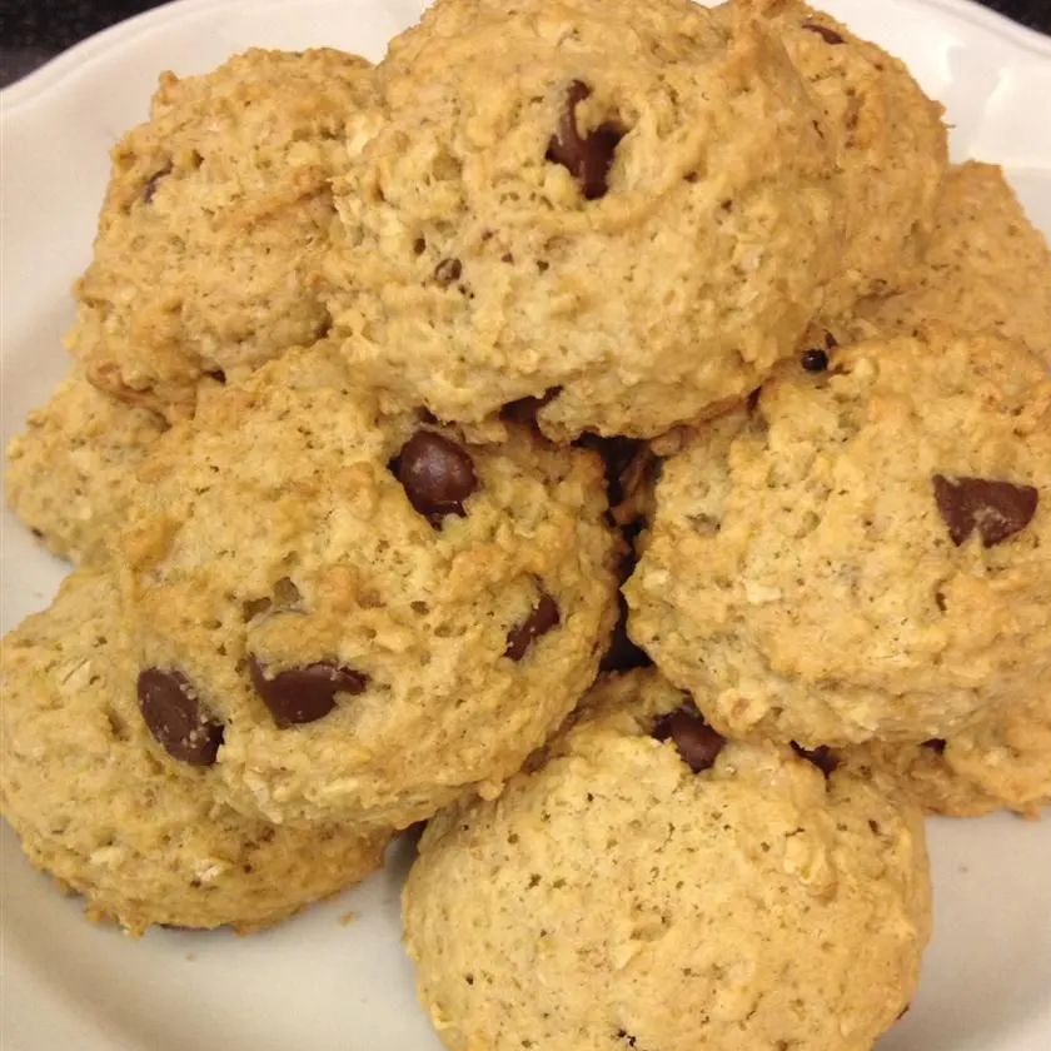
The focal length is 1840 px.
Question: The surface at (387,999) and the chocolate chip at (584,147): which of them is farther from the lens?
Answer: surface at (387,999)

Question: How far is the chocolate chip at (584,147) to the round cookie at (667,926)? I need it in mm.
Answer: 79

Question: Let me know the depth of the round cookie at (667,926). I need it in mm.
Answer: 190

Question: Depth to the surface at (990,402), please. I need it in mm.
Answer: 188

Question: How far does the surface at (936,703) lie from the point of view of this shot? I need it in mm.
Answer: 186

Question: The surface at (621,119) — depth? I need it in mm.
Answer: 172

